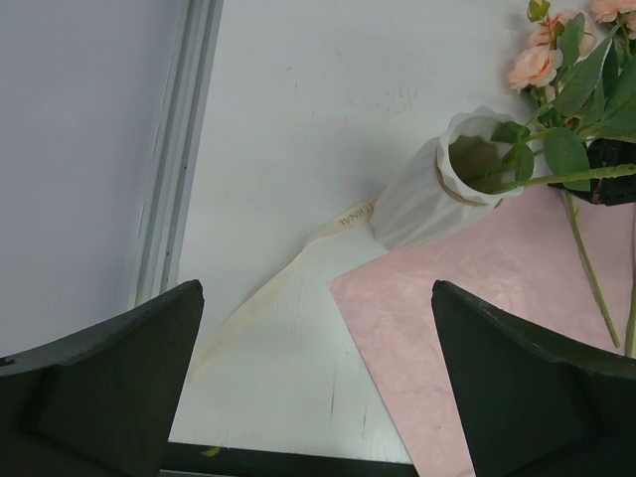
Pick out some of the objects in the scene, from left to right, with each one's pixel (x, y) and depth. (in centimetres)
1. cream ribbon: [249, 312]; 47.7 cm
2. white vase: [428, 202]; 31.1 cm
3. pink paper sheet: [524, 259]; 50.3 cm
4. pink artificial flower: [537, 66]; 52.3 cm
5. black plastic object: [601, 152]; 42.6 cm

